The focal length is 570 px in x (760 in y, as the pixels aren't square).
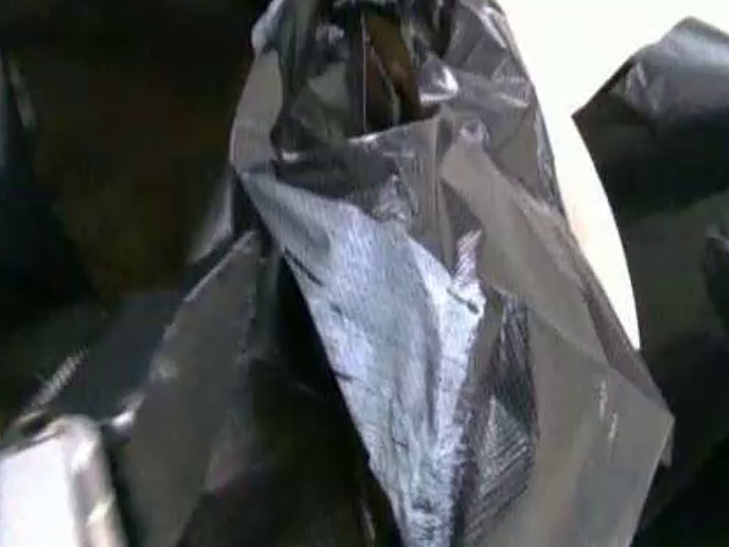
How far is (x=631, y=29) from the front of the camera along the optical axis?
0.481 meters

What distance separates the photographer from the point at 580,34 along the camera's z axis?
514mm

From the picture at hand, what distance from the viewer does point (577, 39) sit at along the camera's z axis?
517 millimetres

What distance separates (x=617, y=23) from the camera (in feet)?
1.607

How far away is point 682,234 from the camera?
413 mm

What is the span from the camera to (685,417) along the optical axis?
39.0 centimetres

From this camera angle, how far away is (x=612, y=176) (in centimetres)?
42.3

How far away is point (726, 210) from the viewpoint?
39.4 centimetres

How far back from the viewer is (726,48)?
367mm
